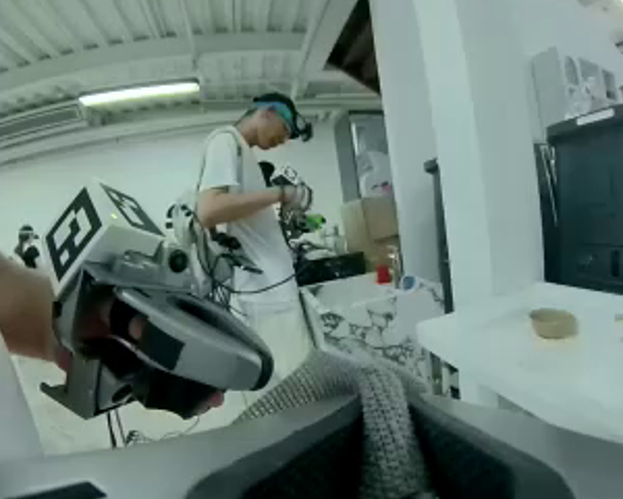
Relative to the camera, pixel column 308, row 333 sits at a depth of 115.1 cm.
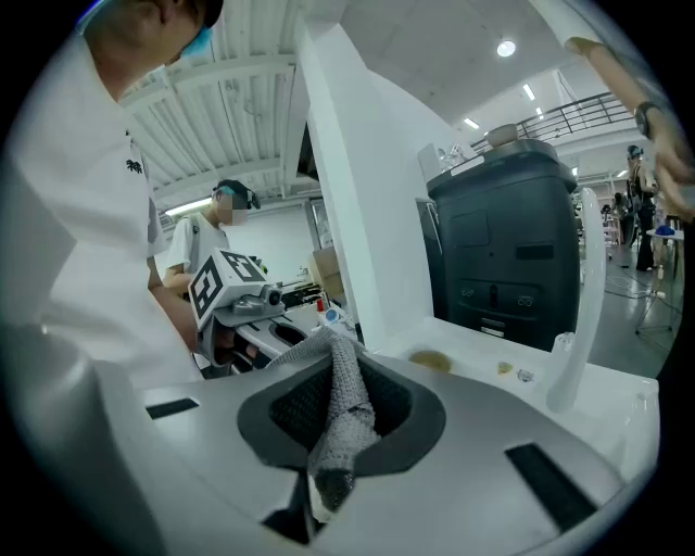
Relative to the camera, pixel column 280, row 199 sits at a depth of 319.3 cm.
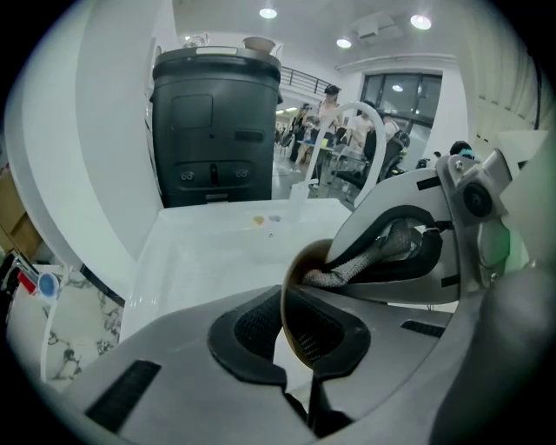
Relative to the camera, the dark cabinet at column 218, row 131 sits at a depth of 41.5 cm.
